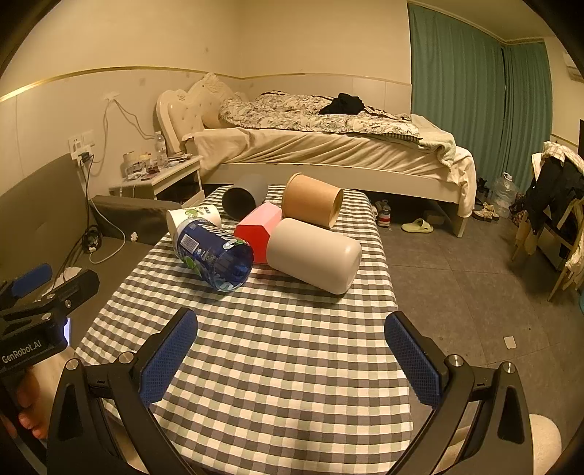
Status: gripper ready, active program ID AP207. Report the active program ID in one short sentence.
The active program ID is AP207.

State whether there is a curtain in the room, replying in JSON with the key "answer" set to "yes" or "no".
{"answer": "yes"}

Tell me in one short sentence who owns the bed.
I can't tell who owns the bed from the photo.

Is the pink faceted cup located at (259, 230) set back farther from the camera than the checked tablecloth located at (285, 347)?
yes

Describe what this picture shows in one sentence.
A black gripper reaches toward several cup-like objects of different colours on a checked surface in a bedroom, with a bed and green curtains behind.

